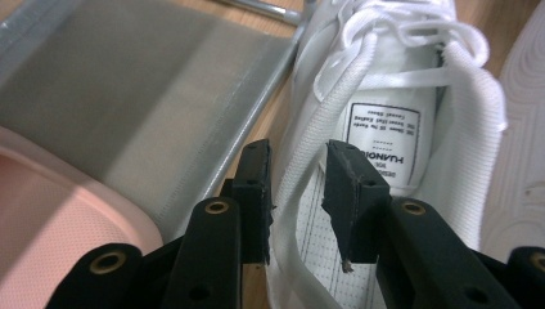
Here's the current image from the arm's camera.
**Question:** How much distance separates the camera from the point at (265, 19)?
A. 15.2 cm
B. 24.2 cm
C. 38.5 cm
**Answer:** B

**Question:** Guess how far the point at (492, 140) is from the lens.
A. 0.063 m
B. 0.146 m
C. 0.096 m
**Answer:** C

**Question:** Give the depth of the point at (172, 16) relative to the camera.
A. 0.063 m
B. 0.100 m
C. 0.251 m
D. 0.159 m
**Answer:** C

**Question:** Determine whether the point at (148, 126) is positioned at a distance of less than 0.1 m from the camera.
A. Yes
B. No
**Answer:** B

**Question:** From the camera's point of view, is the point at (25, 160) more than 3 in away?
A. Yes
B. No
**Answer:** A

